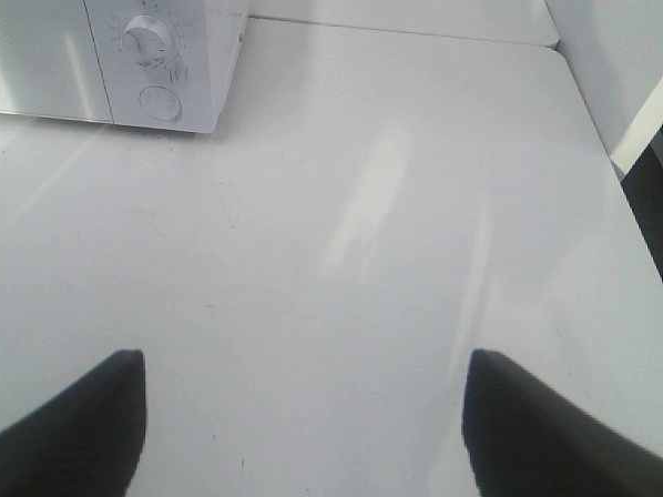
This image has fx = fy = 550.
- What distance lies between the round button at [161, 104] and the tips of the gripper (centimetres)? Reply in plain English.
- The gap from the gripper tips to the round button at [161, 104] is around 42.3 cm.
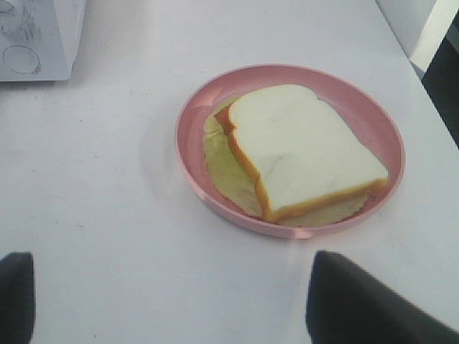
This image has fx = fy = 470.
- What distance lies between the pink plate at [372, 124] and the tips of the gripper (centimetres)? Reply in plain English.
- The gap from the gripper tips to the pink plate is around 40.4 cm.
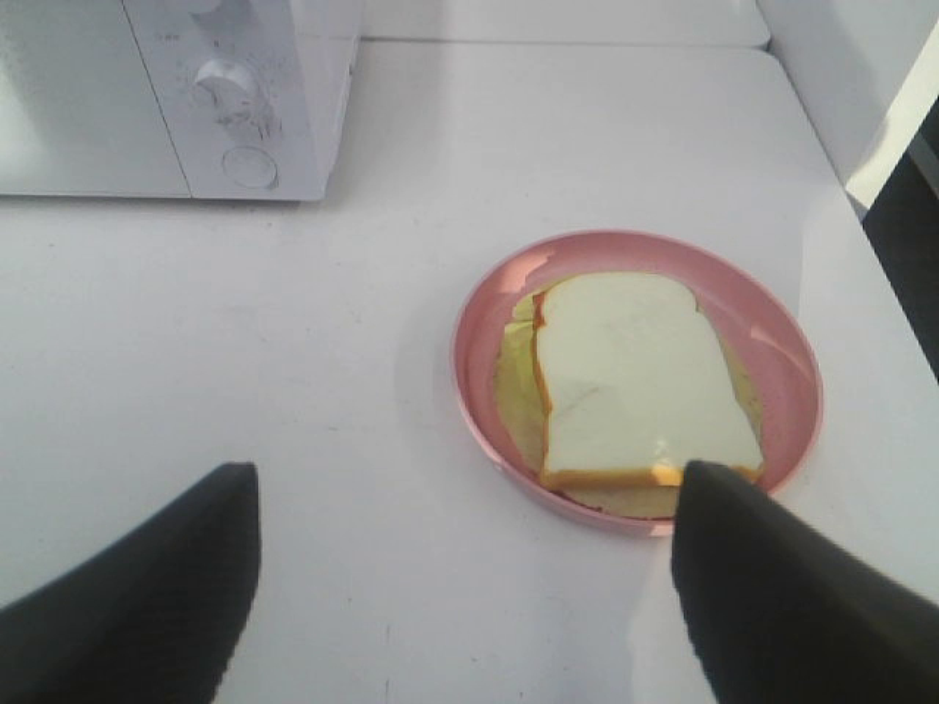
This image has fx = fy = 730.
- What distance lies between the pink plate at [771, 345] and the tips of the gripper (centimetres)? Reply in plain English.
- The gap from the gripper tips to the pink plate is around 37.6 cm.
